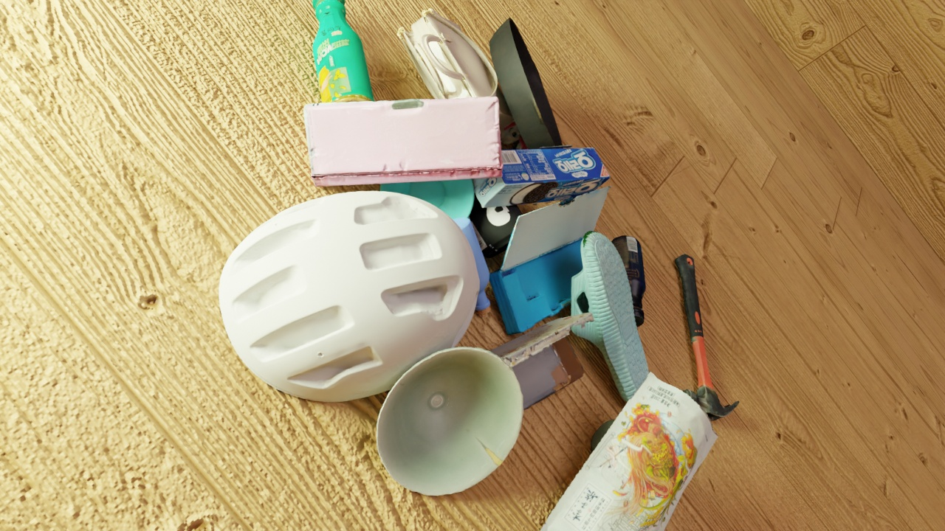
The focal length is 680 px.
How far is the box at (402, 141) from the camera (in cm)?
81.0
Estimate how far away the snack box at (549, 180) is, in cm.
94.0
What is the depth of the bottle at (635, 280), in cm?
110.9
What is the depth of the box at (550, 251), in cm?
98.3
